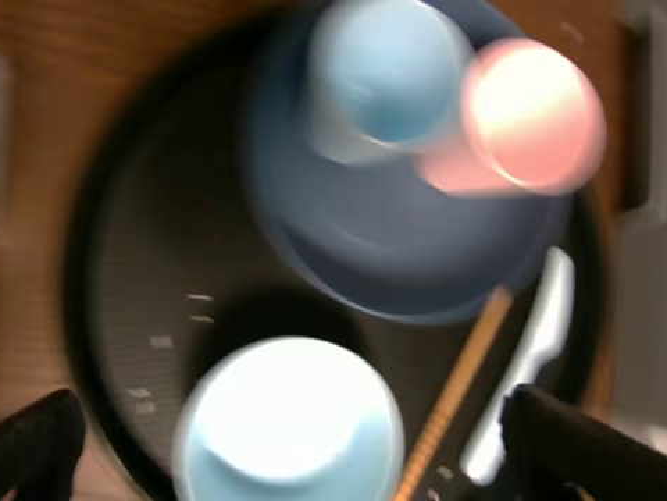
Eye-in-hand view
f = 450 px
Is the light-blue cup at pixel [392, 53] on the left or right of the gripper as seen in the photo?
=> right
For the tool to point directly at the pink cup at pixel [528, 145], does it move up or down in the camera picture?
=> up
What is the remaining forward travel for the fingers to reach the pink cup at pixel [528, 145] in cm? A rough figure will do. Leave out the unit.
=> 16
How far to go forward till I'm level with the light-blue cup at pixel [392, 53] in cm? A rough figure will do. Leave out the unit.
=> 20
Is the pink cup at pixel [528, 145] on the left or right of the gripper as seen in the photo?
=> right
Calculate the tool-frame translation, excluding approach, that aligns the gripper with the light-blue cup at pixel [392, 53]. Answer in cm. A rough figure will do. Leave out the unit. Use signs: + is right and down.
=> 5, -6
